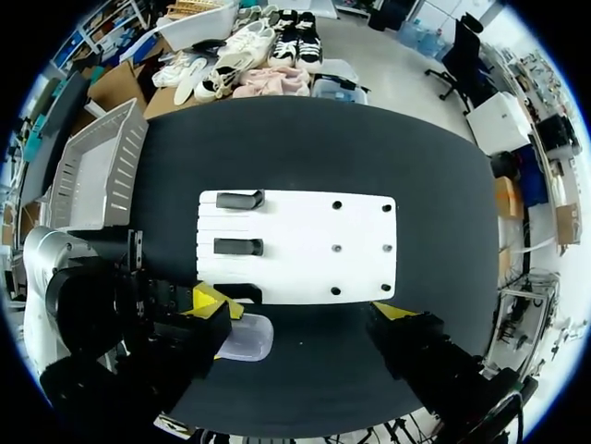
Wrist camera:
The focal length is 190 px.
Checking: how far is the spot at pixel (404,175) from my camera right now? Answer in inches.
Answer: Close to 11.6 inches.
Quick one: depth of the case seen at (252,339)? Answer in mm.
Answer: 107 millimeters or so.
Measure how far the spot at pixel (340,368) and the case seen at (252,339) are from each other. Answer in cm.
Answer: It comes to 24.9 centimeters.
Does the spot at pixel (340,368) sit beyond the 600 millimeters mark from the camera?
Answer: no
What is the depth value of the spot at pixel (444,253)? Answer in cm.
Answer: Depth: 29.2 centimeters.
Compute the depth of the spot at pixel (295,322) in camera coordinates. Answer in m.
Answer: 0.267 meters, roughly.
